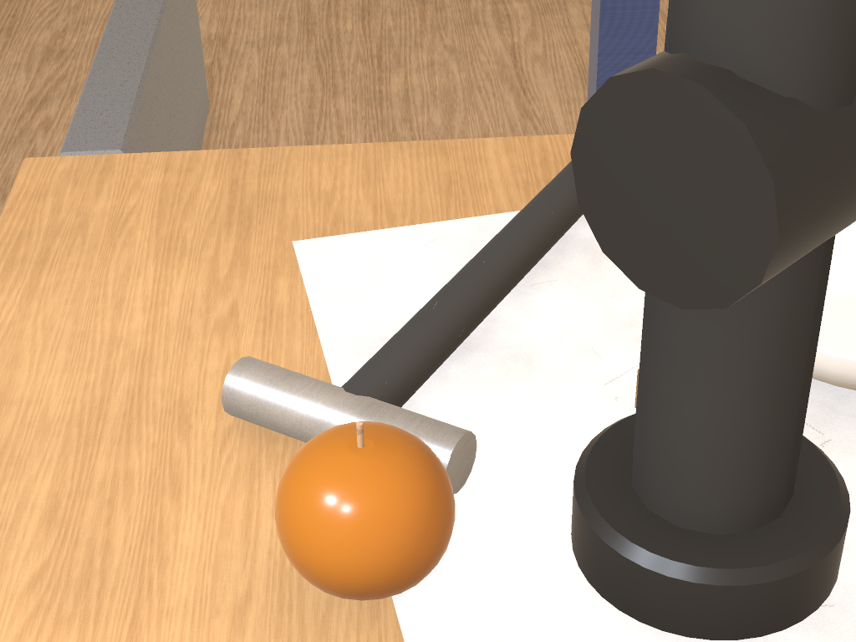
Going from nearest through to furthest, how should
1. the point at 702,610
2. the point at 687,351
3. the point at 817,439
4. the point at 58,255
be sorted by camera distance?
the point at 687,351, the point at 702,610, the point at 817,439, the point at 58,255

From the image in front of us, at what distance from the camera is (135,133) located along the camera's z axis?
1.64 meters

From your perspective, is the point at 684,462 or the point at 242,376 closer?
the point at 684,462

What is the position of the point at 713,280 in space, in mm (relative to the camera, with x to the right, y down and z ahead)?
(85, -12, 419)

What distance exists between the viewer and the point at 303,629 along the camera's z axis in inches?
20.10

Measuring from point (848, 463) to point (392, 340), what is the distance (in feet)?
0.66

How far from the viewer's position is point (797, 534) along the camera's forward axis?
49.5 cm

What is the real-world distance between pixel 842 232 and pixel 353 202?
0.848ft

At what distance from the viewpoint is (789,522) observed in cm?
50.0

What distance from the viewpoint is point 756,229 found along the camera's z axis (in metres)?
0.40

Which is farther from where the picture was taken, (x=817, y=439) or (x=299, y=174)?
(x=299, y=174)

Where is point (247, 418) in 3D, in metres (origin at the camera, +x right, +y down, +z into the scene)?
(-0.077, 0.042, 0.600)

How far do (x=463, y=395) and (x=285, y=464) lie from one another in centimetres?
8.8

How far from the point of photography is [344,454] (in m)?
0.50

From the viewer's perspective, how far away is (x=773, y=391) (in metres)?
0.46

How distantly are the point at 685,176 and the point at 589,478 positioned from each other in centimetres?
15.1

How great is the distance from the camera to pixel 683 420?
1.554 feet

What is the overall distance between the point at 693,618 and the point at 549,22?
223.6cm

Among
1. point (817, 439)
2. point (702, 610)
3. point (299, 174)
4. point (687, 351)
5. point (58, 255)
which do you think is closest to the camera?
point (687, 351)

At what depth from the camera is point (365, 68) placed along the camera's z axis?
97.31 inches

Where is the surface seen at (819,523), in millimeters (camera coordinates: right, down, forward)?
(140, 72, 499)

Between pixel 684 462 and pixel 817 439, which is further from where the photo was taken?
pixel 817 439

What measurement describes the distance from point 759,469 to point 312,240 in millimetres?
324
